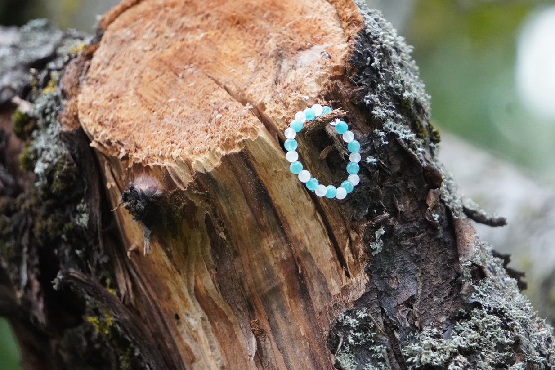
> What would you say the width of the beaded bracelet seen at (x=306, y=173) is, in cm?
About 6.6 cm, judging by the image.
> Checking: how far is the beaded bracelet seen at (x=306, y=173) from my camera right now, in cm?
Around 45.4 cm.
